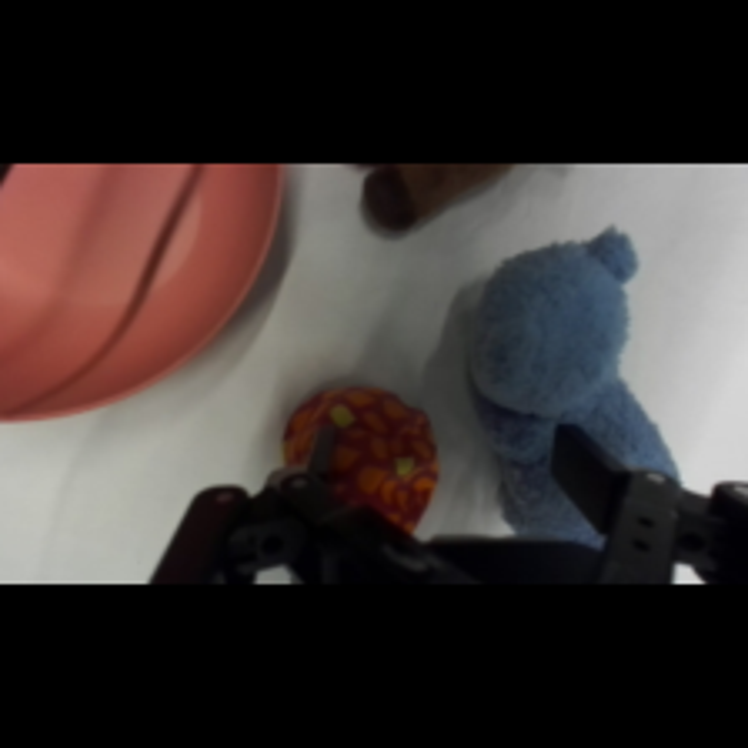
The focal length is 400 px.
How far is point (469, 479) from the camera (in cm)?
22.4
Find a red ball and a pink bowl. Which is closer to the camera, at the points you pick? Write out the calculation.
Red ball: pixel (362, 455), depth ≈ 15.8 cm
Pink bowl: pixel (118, 285), depth ≈ 18.4 cm
Depths: 15.8 < 18.4
Answer: red ball
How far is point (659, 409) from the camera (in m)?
0.237
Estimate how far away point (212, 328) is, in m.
0.139
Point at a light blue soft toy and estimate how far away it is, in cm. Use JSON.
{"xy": [559, 358], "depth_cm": 14.2}
